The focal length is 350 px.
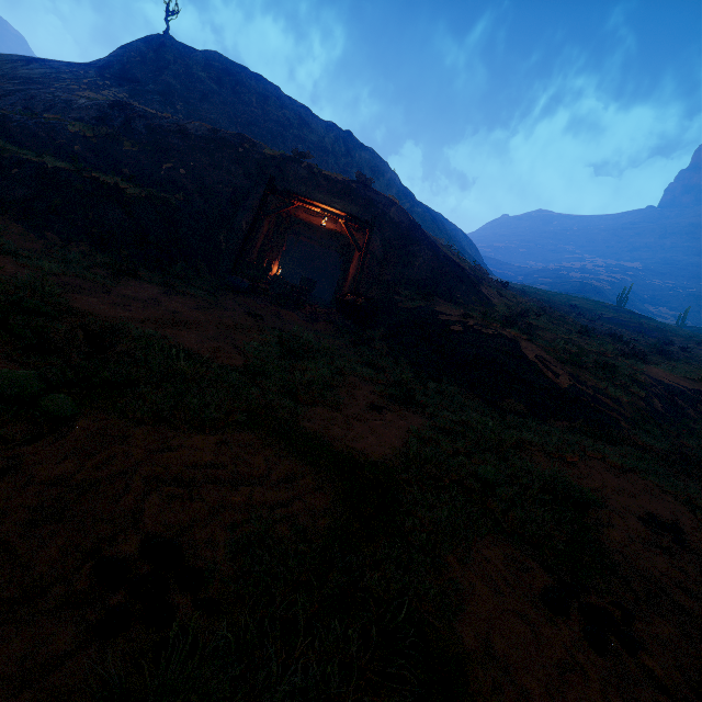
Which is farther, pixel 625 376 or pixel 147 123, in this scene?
pixel 147 123

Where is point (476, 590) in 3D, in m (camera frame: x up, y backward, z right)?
(-1.54, -2.26, 0.81)

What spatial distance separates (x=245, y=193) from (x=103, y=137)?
7.16 meters

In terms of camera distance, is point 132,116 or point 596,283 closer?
point 132,116

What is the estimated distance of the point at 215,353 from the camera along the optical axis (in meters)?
5.73

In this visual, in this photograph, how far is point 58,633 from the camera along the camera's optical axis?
49.9 inches

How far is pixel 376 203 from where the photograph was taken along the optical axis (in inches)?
798

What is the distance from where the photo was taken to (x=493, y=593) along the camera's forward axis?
7.53ft

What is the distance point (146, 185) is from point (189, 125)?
7524 millimetres

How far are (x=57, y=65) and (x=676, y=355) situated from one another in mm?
54196

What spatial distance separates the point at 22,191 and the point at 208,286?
6231 millimetres

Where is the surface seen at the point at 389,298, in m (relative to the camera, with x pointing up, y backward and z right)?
(2.47, -16.61, 1.84)

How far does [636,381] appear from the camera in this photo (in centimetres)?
1201

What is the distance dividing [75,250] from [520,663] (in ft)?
41.6

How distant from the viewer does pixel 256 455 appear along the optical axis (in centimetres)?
285

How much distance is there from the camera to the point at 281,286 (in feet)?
71.2

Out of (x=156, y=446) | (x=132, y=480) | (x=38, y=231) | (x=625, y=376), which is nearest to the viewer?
(x=132, y=480)

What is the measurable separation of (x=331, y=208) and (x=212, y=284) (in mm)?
6204

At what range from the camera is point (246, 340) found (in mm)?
7461

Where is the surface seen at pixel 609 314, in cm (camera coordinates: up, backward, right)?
(456, -4356, 3206)

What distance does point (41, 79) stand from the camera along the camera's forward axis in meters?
26.0

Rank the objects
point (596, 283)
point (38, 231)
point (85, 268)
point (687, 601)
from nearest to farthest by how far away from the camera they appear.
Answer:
point (687, 601) → point (85, 268) → point (38, 231) → point (596, 283)

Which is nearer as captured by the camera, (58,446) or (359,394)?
(58,446)
